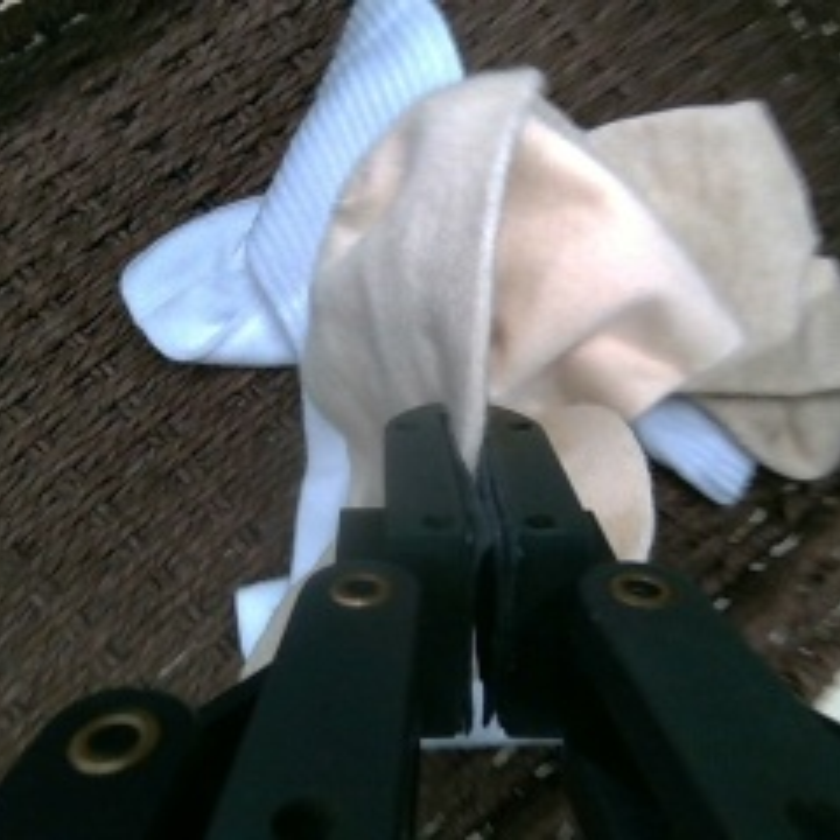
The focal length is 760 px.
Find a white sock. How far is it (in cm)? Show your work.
Location: (687, 442)
Edges: (676, 470), (720, 425)
Size in the image = √((720 - 676)² + (470 - 425)²) = 63 px
Physical size ≈ 1.8 cm
Distance from the camera = focal length · physical size / size in the image = 760 · 1.8 / 63 = 21.7 cm
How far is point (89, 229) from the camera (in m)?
0.21
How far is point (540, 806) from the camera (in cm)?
19.8
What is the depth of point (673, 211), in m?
0.22
